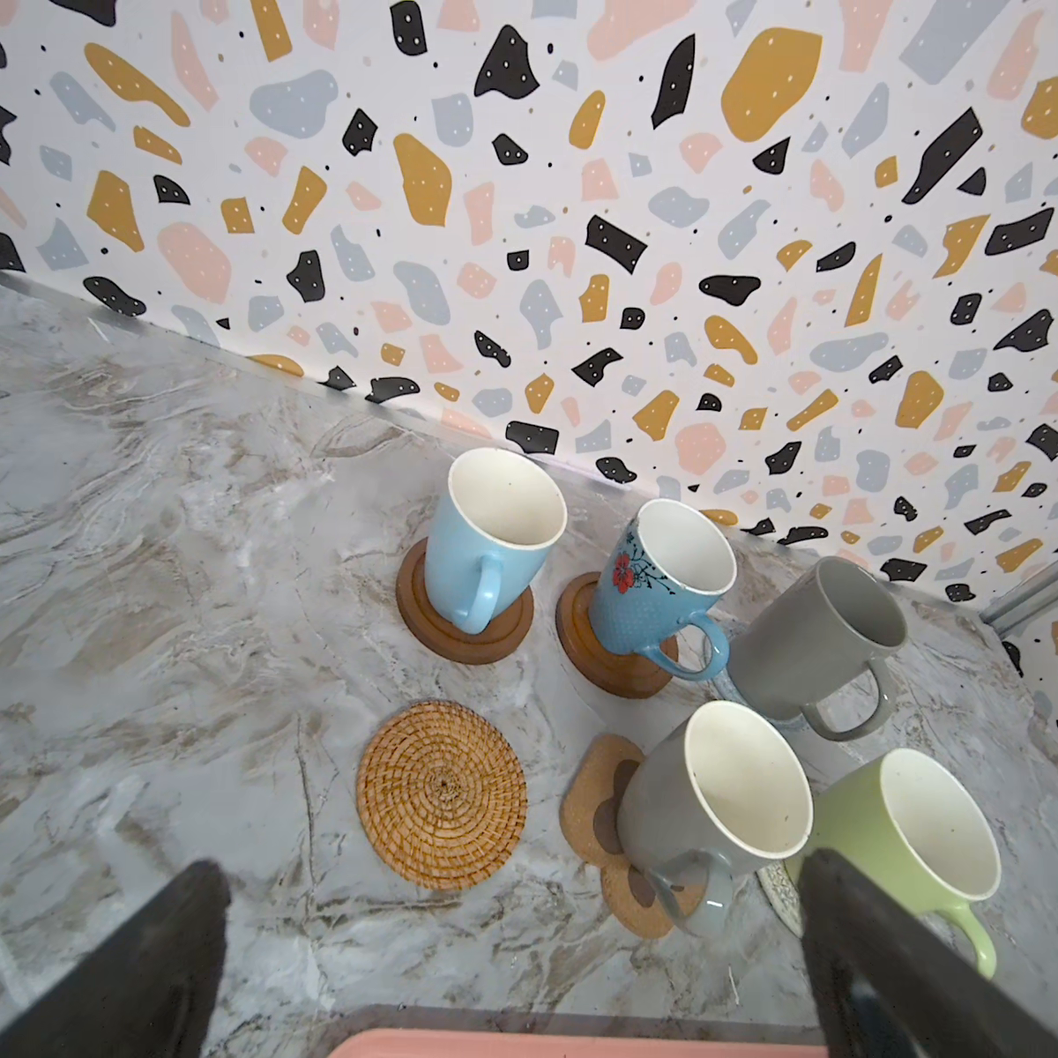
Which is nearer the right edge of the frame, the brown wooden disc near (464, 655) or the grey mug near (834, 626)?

the grey mug

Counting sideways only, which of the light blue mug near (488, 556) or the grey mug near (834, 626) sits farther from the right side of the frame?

the light blue mug

